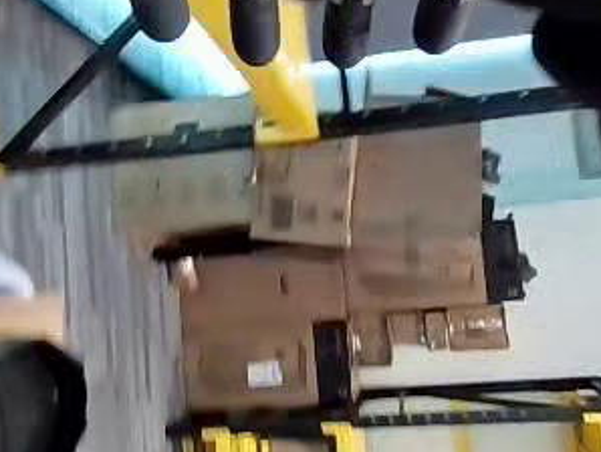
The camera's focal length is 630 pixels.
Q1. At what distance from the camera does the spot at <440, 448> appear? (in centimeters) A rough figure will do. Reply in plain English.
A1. In camera coordinates, the spot at <440, 448> has a depth of 212cm.

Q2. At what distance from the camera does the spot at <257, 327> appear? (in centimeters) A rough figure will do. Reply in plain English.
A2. In camera coordinates, the spot at <257, 327> has a depth of 199cm.

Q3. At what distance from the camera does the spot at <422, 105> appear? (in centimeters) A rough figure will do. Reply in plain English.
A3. In camera coordinates, the spot at <422, 105> has a depth of 87cm.

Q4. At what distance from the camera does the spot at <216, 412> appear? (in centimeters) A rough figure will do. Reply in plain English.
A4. In camera coordinates, the spot at <216, 412> has a depth of 199cm.

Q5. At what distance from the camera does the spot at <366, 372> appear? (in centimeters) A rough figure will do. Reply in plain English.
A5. In camera coordinates, the spot at <366, 372> has a depth of 201cm.

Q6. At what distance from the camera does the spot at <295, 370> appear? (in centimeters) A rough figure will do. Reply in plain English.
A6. In camera coordinates, the spot at <295, 370> has a depth of 194cm.

